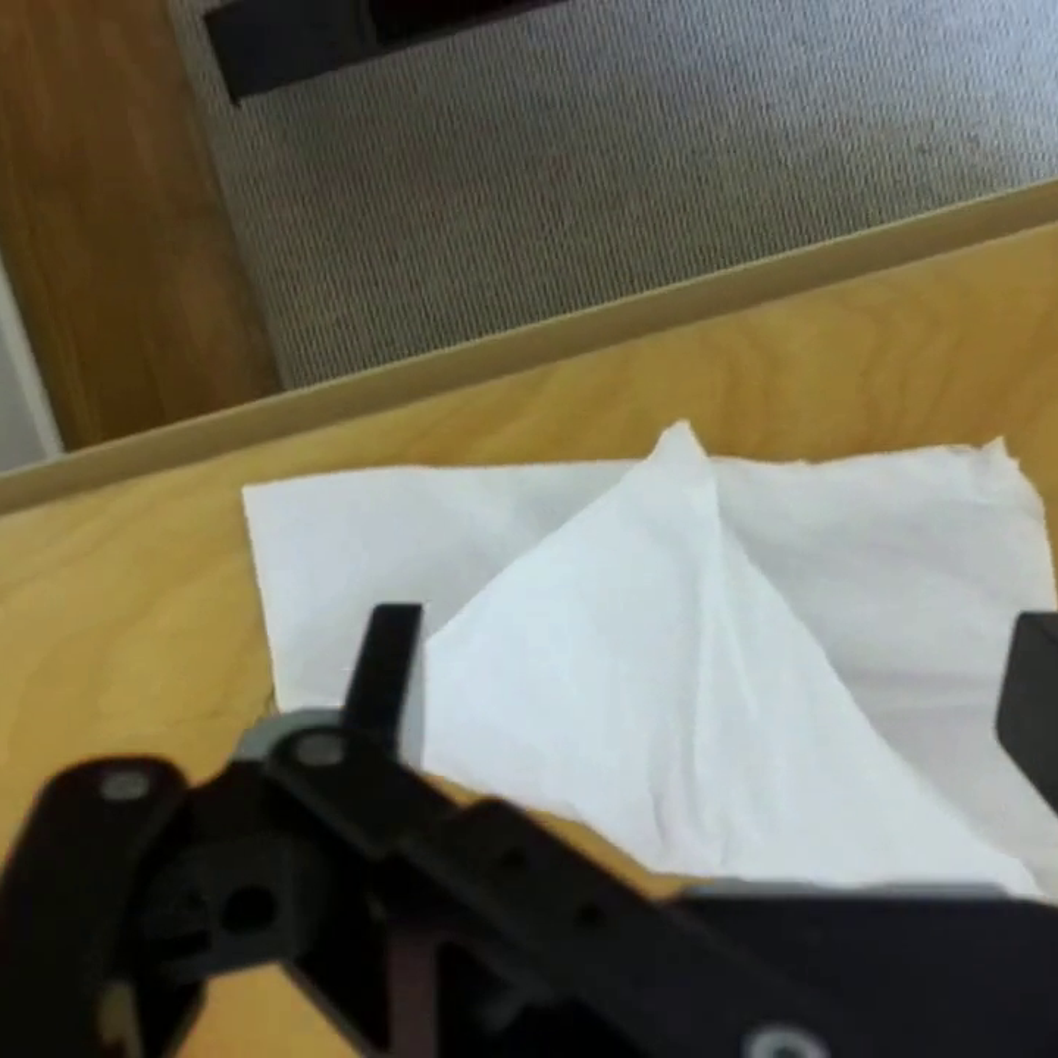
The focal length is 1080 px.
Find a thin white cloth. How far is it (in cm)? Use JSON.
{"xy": [720, 622], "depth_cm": 28.8}
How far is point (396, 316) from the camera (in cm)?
103.1
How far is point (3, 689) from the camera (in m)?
0.295
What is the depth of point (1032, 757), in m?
0.152
